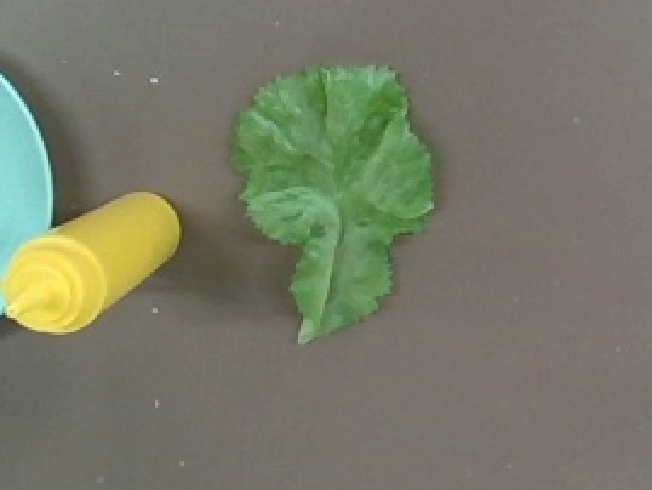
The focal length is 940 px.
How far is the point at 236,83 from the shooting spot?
0.57 meters

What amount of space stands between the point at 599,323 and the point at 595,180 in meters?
0.09

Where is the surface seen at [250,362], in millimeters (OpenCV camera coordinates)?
(-45, 73, 604)

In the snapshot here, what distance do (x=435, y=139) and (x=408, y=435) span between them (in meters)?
0.19

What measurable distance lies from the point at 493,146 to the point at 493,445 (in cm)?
18.9

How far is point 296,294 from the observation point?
57.1cm

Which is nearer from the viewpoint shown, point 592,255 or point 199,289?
point 592,255

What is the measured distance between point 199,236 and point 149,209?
0.156 ft

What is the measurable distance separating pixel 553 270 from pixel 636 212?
0.06 m

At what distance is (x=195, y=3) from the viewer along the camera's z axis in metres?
0.56

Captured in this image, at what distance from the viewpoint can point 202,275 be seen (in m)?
0.60

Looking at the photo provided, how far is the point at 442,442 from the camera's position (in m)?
0.60

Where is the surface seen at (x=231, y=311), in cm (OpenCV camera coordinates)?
(-5.7, 4.1, 59.8)

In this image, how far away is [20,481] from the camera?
642 millimetres

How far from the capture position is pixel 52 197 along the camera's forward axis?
22.50 inches

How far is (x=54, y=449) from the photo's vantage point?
63.4cm

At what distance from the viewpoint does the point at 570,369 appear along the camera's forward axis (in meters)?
0.58

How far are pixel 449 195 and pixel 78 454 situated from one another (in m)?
0.29

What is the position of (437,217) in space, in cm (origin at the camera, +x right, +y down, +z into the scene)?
(6.8, -1.7, 56.8)
